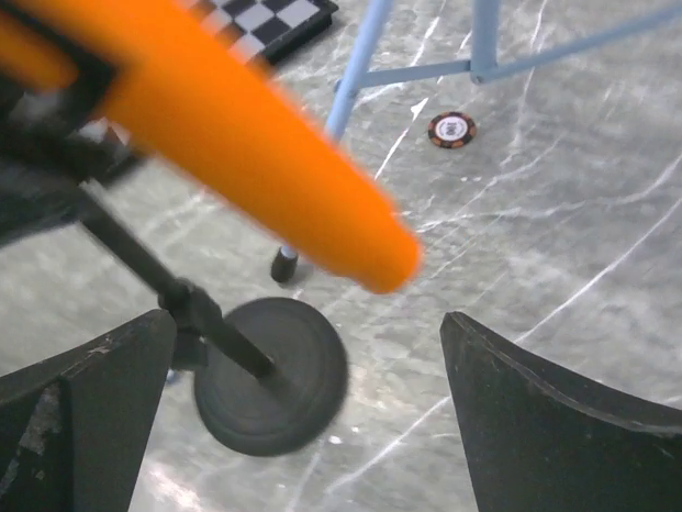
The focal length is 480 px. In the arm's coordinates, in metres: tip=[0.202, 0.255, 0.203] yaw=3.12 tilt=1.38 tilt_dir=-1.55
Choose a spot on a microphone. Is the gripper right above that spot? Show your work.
Microphone: at (222, 121)
Where the gripper would land: (386, 429)
Offset right in the picture ≈ 0.002 m
Offset up in the picture ≈ 0.018 m
Picture right, in the arm's axes = (cos(yaw), sin(yaw)) = (cos(3.12), sin(3.12)) = (-1.000, 0.022)
Picture up, in the arm's axes = (-sin(yaw), cos(yaw)) = (-0.022, -1.000)
Move = offset right * picture right + offset up * picture up = 0.002 * (-1.000, 0.022) + 0.018 * (-0.022, -1.000) = (-0.002, -0.018) m
Target = tip + move = (0.202, 0.255) + (-0.002, -0.018) = (0.200, 0.237) m
Distance to move = sqrt((-0.002)^2 + (-0.018)^2) = 0.018 m
Lined up (within 0.02 m)? 0.018 < 0.02, so yes
